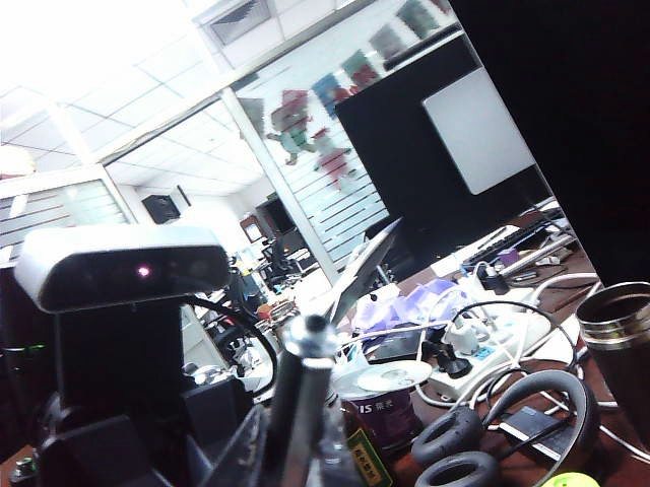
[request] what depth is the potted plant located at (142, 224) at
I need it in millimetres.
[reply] I don't see the potted plant anywhere in the frame.
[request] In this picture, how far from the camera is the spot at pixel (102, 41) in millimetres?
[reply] Roughly 2909 millimetres
